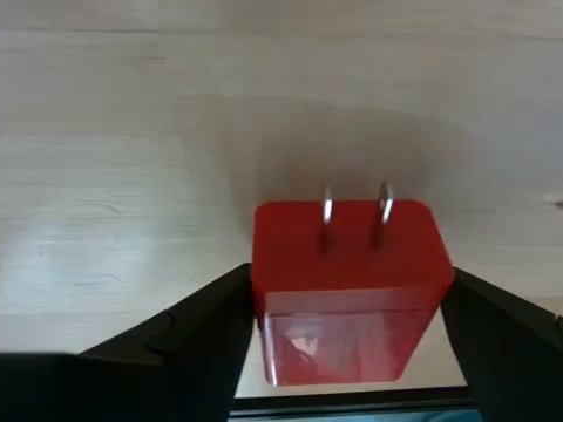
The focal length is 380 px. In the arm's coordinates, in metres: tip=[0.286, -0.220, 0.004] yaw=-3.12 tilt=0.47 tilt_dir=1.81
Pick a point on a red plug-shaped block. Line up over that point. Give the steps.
Red plug-shaped block: pixel (353, 273)
Spot straight below the gripper: (347, 280)
Error right in the image ≈ -0.002 m
Error up in the image ≈ 0.021 m
Image right, in the arm's axes = (cos(yaw), sin(yaw)) = (cos(-3.12), sin(-3.12)) = (-1.000, -0.022)
Image up, in the arm's axes = (-sin(yaw), cos(yaw)) = (0.022, -1.000)
Move = error right × image right + error up × image up = -0.002 × (-1.000, -0.022) + 0.021 × (0.022, -1.000) = (0.002, -0.021) m
New position = tip + move = (0.286, -0.220) + (0.002, -0.021) = (0.288, -0.241) m
Length of the move = √(0.002² + (-0.021)²) = 0.021 m
Lined up to begin with (within 0.02 m)? 0.021 ≥ 0.02, so no
